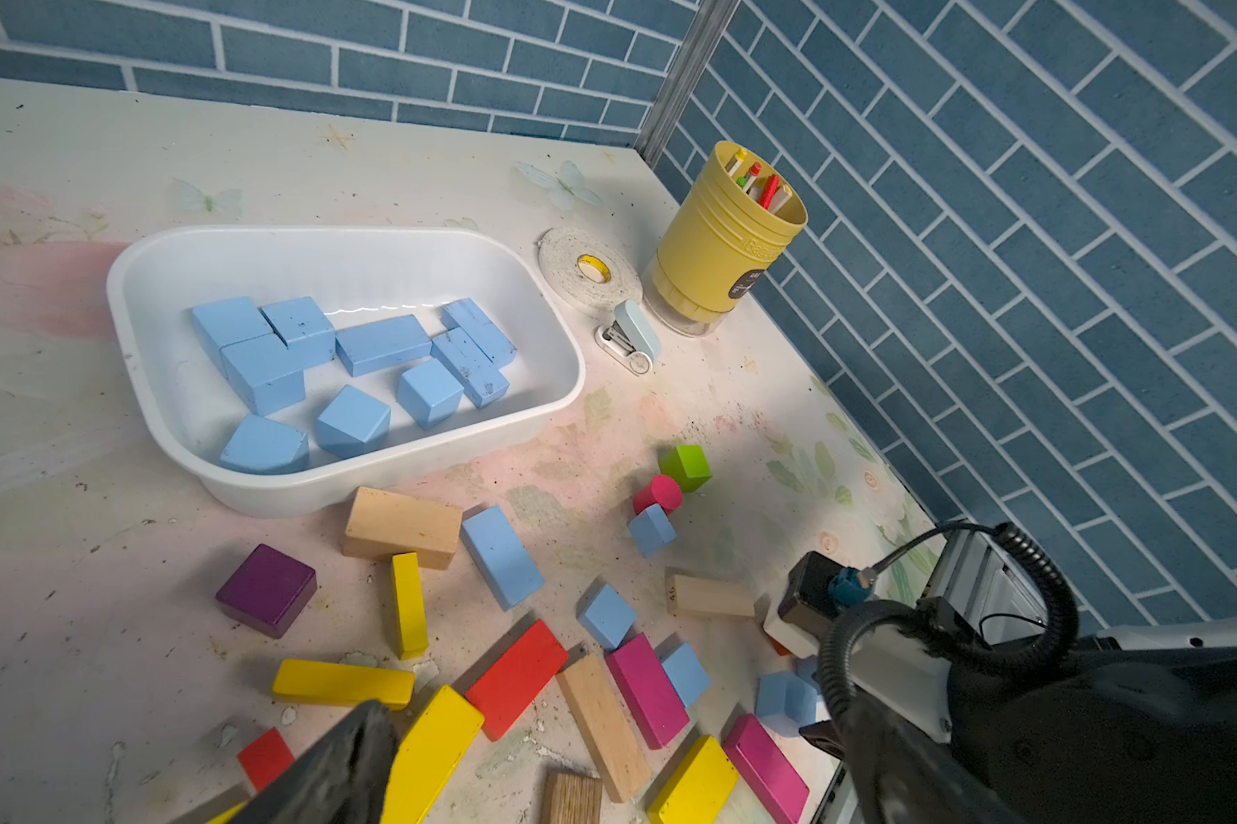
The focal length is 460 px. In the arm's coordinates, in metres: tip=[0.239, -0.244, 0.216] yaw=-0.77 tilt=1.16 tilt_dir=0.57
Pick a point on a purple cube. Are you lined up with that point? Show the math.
Purple cube: at (270, 587)
Going straight down, the gripper lands at: (444, 762)
Gap right in the picture ≈ -0.096 m
Gap up in the picture ≈ 0.064 m
Picture right, in the arm's axes = (cos(yaw), sin(yaw)) = (cos(-0.77), sin(-0.77)) = (0.718, -0.696)
Picture up, in the arm's axes = (-sin(yaw), cos(yaw)) = (0.696, 0.718)
Move = gap right × picture right + gap up × picture up = -0.096 × (0.718, -0.696) + 0.064 × (0.696, 0.718) = (-0.024, 0.113) m
Target = tip + move = (0.239, -0.244) + (-0.024, 0.113) = (0.215, -0.131) m
Distance to move = √((-0.024)² + 0.113²) = 0.116 m
Lined up (within 0.02 m)? 0.116 ≥ 0.02, so no
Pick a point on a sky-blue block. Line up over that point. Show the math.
Sky-blue block: at (514, 578)
Going straight down, the gripper lands at: (444, 762)
Gap right in the picture ≈ 0.026 m
Gap up in the picture ≈ 0.094 m
Picture right, in the arm's axes = (cos(yaw), sin(yaw)) = (cos(-0.77), sin(-0.77)) = (0.718, -0.696)
Picture up, in the arm's axes = (-sin(yaw), cos(yaw)) = (0.696, 0.718)
Move = gap right × picture right + gap up × picture up = 0.026 × (0.718, -0.696) + 0.094 × (0.696, 0.718) = (0.084, 0.049) m
Target = tip + move = (0.239, -0.244) + (0.084, 0.049) = (0.323, -0.195) m
Distance to move = √(0.084² + 0.049²) = 0.097 m
Lined up already (within 0.02 m)? 0.097 ≥ 0.02, so no
